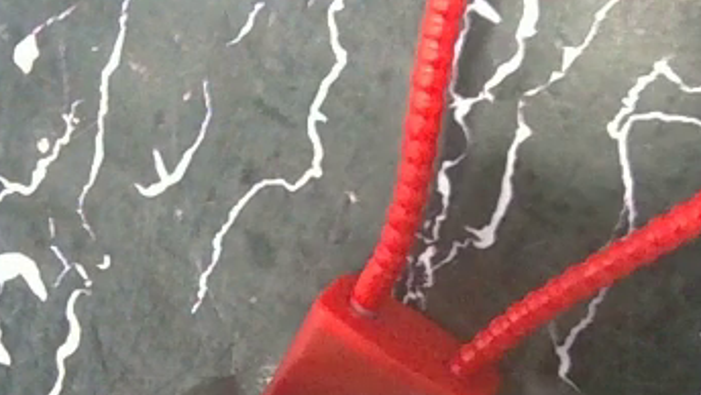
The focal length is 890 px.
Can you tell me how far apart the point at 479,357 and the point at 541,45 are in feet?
0.165

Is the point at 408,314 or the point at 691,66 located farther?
the point at 408,314

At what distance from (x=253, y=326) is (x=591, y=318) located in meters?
0.066

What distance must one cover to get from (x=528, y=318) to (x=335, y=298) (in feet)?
0.105

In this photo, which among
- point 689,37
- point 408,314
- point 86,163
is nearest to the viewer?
point 689,37

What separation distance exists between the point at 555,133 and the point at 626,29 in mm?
19

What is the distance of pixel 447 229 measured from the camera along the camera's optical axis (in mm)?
151

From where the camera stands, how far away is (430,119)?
5.52 inches

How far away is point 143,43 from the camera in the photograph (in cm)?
17.0

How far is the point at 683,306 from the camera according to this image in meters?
0.136

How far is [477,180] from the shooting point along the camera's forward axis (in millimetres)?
147

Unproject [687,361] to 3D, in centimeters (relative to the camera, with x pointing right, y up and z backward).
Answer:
(5.4, -2.6, -13.7)

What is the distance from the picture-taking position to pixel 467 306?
152mm

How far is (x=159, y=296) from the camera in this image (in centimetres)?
18.2

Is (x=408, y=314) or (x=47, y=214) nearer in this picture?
(x=408, y=314)

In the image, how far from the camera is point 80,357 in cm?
19.5

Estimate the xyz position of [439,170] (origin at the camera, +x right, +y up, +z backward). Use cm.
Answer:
(1.5, 0.4, -14.9)

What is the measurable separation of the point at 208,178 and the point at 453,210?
0.161ft

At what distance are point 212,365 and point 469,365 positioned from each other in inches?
2.39

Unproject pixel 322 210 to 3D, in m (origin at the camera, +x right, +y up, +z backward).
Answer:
(-0.005, -0.003, -0.161)

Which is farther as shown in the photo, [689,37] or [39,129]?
[39,129]

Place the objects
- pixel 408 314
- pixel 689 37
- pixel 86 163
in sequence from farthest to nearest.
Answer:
pixel 86 163 → pixel 408 314 → pixel 689 37

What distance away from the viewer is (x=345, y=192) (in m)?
0.158
